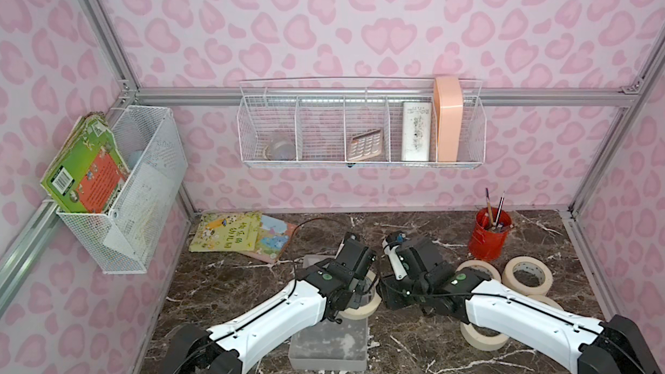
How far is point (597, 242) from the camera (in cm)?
118.5
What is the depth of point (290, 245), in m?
1.159
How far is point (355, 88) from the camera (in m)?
0.965
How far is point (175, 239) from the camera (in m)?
1.208
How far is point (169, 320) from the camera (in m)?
1.002
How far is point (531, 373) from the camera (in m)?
0.907
